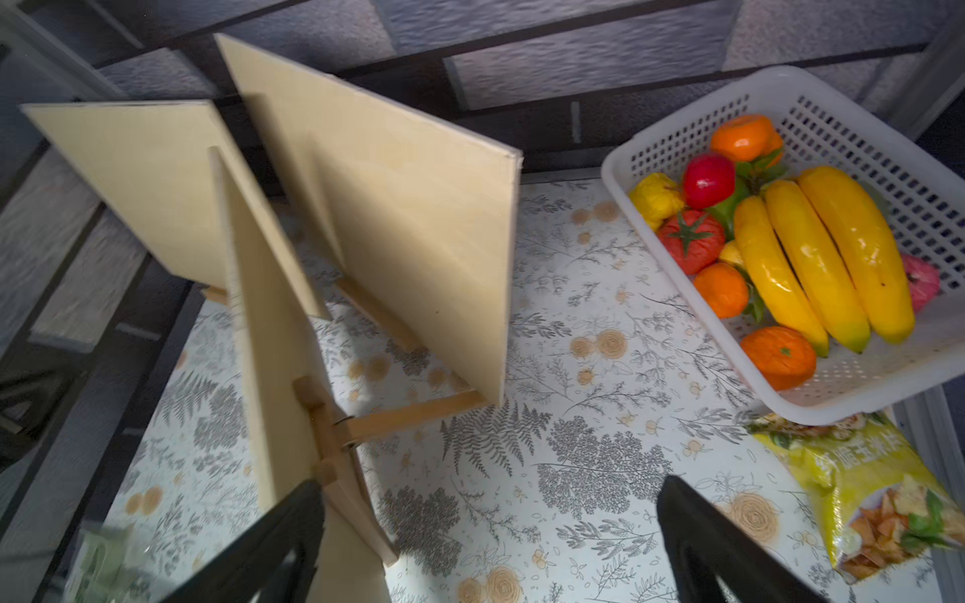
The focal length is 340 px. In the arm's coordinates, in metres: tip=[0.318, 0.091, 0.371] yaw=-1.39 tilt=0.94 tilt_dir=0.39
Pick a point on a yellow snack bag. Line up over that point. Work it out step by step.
Yellow snack bag: at (876, 486)
Going straight down, the gripper lands at: (568, 482)
Error right in the picture ≈ 0.269 m
Error up in the picture ≈ 0.000 m
Picture right, in the arm's axes = (cos(yaw), sin(yaw)) = (cos(-1.39), sin(-1.39)) = (0.180, -0.984)
Picture up, in the arm's axes = (-sin(yaw), cos(yaw)) = (0.984, 0.180)
Move = error right × picture right + error up × picture up = 0.269 × (0.180, -0.984) + 0.000 × (0.984, 0.180) = (0.048, -0.265) m
New position = tip + move = (0.318, 0.091) + (0.048, -0.265) = (0.366, -0.174) m
Length of the move = √(0.048² + (-0.265)²) = 0.269 m
Lined up before the move (within 0.02 m)? 0.269 ≥ 0.02, so no
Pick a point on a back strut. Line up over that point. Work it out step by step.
Back strut: at (412, 415)
Going straight down, the gripper lands at: (568, 482)
Error right in the picture ≈ -0.142 m
Error up in the picture ≈ 0.057 m
Picture right, in the arm's axes = (cos(yaw), sin(yaw)) = (cos(-1.39), sin(-1.39)) = (0.180, -0.984)
Picture up, in the arm's axes = (-sin(yaw), cos(yaw)) = (0.984, 0.180)
Move = error right × picture right + error up × picture up = -0.142 × (0.180, -0.984) + 0.057 × (0.984, 0.180) = (0.031, 0.150) m
New position = tip + move = (0.318, 0.091) + (0.031, 0.150) = (0.349, 0.241) m
Length of the move = √(0.031² + 0.150²) = 0.153 m
Lined up before the move (within 0.02 m)? 0.153 ≥ 0.02, so no
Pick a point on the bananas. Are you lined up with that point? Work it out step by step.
Bananas: at (813, 249)
Going straight down, the gripper lands at: (568, 482)
Error right in the picture ≈ 0.263 m
Error up in the picture ≈ 0.196 m
Picture right, in the arm's axes = (cos(yaw), sin(yaw)) = (cos(-1.39), sin(-1.39)) = (0.180, -0.984)
Picture up, in the arm's axes = (-sin(yaw), cos(yaw)) = (0.984, 0.180)
Move = error right × picture right + error up × picture up = 0.263 × (0.180, -0.984) + 0.196 × (0.984, 0.180) = (0.240, -0.224) m
New position = tip + move = (0.318, 0.091) + (0.240, -0.224) = (0.558, -0.133) m
Length of the move = √(0.240² + (-0.224)²) = 0.328 m
Lined up (within 0.02 m)? 0.328 ≥ 0.02, so no
